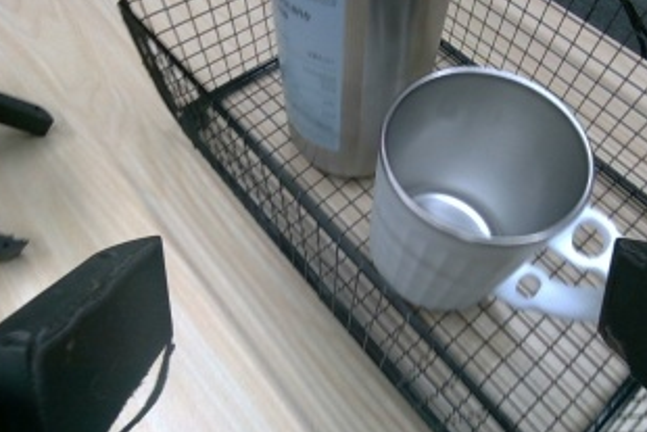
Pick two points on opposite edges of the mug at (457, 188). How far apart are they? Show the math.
True span ~ 8.1 cm
Endpoints: (375, 183), (590, 197)
Apparent span = sqrt((590 - 375)**2 + (197 - 183)**2) = 215 px
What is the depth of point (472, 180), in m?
0.258
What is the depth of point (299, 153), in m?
0.314
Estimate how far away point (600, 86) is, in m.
0.346
